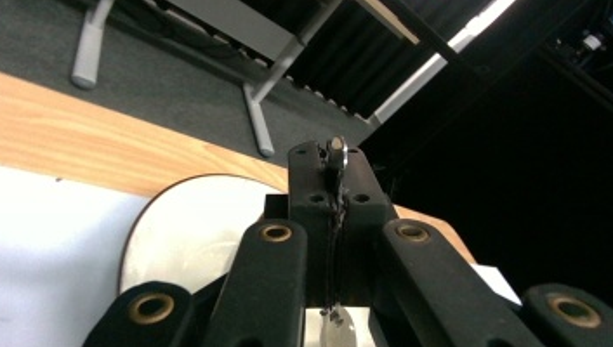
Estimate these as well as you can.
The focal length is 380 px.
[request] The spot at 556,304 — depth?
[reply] The depth is 0.060 meters.
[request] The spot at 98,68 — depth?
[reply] The depth is 1.268 meters.
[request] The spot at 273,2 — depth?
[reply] The depth is 1.751 meters.
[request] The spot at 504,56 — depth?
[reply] The depth is 1.337 meters.
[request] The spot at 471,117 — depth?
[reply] The depth is 1.433 meters.
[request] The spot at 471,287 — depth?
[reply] The depth is 0.061 meters.
